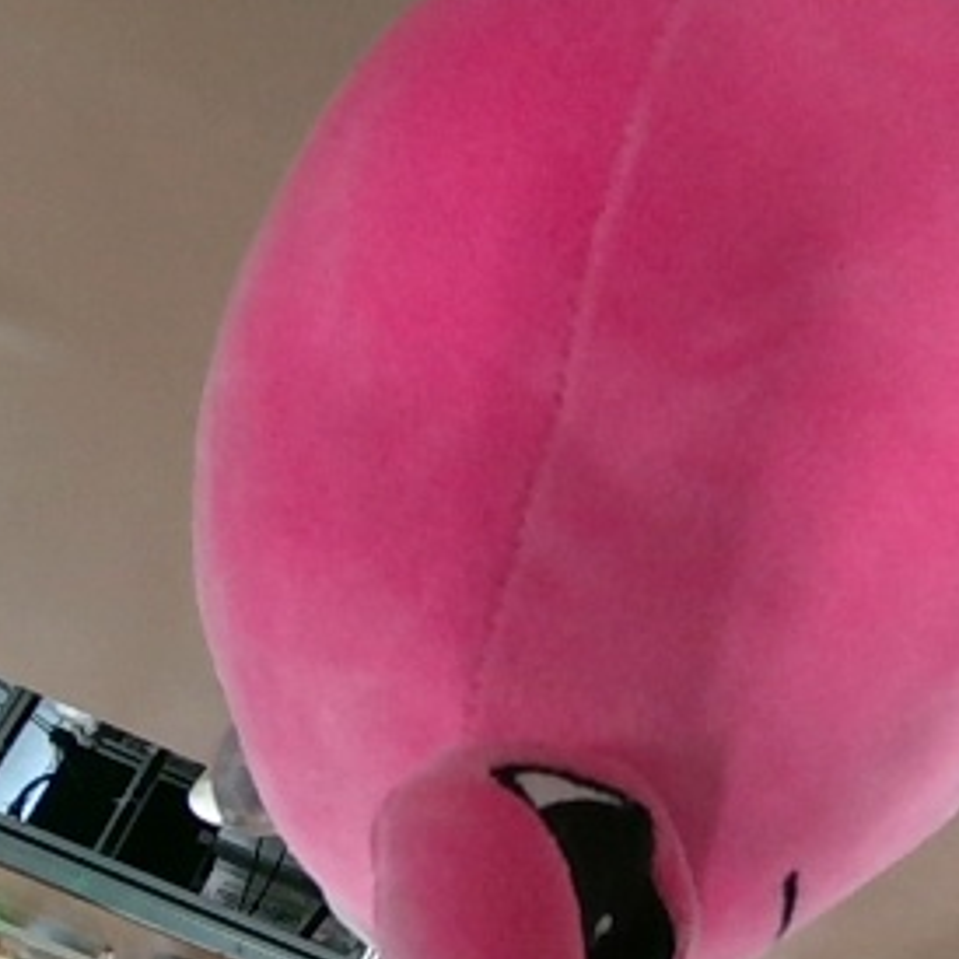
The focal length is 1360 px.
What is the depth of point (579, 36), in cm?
18.7
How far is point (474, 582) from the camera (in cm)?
17.3
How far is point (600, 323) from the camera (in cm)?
17.3
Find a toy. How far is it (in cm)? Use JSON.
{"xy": [666, 439], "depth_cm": 17.2}
